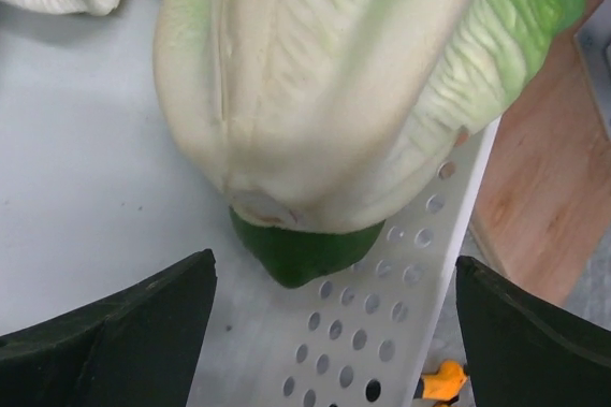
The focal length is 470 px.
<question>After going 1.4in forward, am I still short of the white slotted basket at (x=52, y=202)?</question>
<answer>No</answer>
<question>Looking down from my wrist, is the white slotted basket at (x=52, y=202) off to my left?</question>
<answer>Yes</answer>
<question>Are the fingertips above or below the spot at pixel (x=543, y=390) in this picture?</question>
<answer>Above</answer>
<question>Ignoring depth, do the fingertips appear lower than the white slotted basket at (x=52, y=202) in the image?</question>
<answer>Yes</answer>
